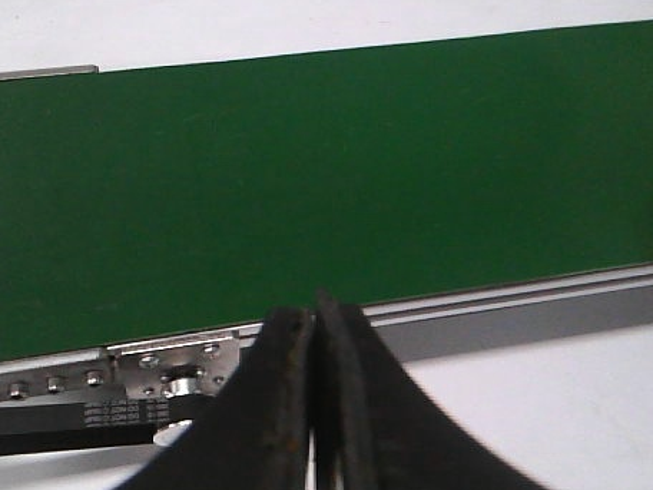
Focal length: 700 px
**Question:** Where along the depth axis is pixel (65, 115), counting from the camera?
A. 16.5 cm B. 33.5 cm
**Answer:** B

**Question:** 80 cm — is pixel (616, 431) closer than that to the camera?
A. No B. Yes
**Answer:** B

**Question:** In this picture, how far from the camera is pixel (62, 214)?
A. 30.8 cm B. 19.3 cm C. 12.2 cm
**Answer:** A

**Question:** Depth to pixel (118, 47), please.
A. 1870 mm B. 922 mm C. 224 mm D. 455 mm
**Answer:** D

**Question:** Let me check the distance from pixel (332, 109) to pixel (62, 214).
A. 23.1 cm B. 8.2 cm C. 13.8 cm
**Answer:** C

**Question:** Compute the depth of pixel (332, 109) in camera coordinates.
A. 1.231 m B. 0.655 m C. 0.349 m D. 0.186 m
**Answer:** C

